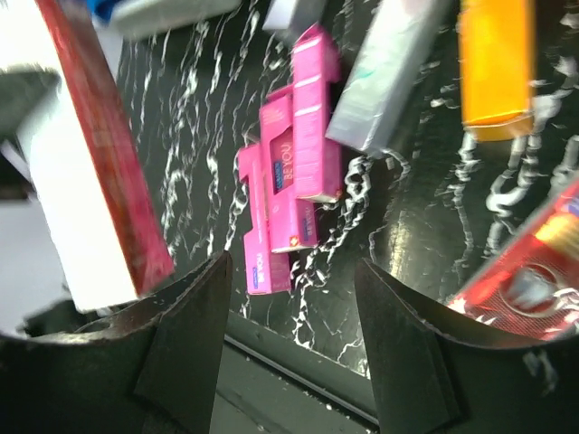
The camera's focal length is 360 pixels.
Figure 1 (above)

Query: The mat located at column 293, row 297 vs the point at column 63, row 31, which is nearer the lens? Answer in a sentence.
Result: The point at column 63, row 31 is nearer the lens.
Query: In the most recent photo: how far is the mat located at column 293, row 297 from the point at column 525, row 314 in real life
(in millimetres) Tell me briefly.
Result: 218 mm
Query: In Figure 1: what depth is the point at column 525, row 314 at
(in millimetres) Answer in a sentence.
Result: Its depth is about 227 mm.
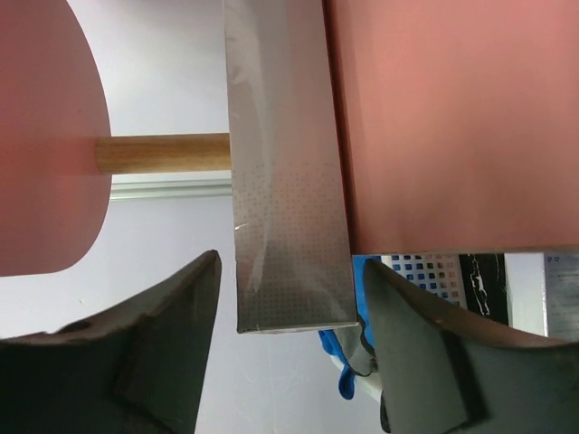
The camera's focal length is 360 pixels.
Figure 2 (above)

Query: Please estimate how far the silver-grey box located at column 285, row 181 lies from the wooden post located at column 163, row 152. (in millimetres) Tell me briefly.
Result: About 176 mm.
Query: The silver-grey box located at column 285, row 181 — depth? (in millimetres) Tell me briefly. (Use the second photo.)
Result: Approximately 125 mm.
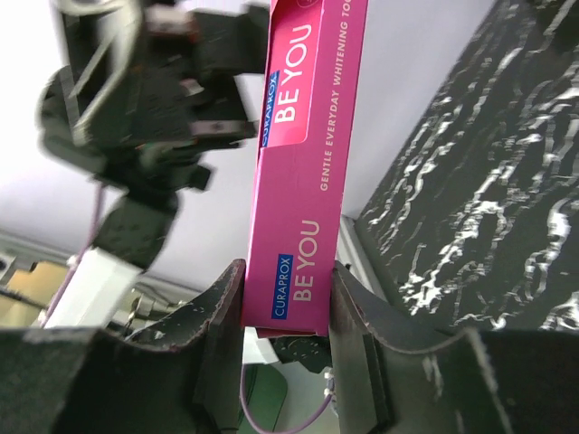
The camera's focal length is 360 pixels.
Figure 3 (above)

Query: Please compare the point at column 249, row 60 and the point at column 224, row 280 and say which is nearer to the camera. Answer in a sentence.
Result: The point at column 224, row 280 is in front.
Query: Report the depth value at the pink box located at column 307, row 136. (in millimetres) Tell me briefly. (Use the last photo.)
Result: Maybe 123 mm.
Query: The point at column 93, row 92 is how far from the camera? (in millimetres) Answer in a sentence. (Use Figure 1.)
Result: Its depth is about 199 mm.
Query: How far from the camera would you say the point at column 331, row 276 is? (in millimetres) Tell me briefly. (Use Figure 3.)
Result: Roughly 125 mm from the viewpoint.
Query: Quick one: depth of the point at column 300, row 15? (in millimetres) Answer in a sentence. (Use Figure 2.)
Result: The point at column 300, row 15 sits about 139 mm away.
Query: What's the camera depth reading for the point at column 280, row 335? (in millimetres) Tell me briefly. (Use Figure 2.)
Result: About 718 mm.
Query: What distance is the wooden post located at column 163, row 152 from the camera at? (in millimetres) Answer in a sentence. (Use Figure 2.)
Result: That's 268 mm.
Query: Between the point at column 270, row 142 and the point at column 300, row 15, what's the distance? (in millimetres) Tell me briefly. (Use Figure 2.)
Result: Straight line: 55 mm.
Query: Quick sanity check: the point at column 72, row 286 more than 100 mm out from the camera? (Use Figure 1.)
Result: Yes
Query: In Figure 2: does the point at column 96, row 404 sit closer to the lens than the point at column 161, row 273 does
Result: Yes
